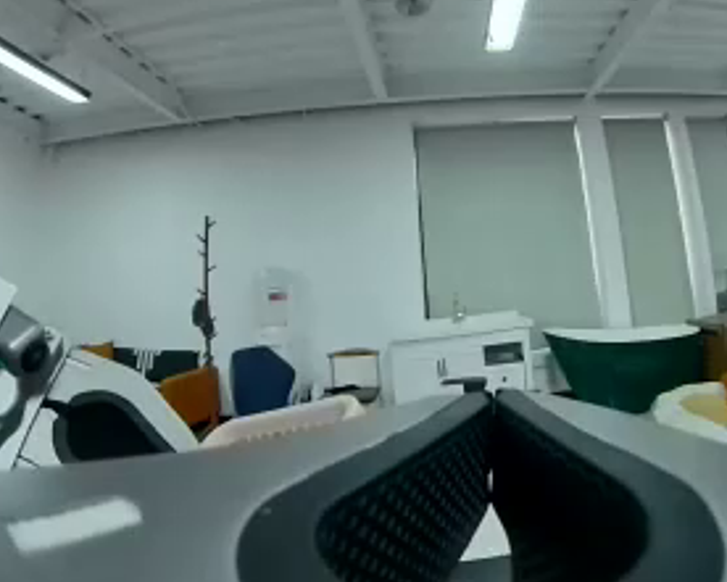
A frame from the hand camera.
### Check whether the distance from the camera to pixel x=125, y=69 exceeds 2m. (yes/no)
Yes.

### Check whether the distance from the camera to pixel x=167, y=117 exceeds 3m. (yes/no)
Yes.

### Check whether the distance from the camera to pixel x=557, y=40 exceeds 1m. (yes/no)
Yes.

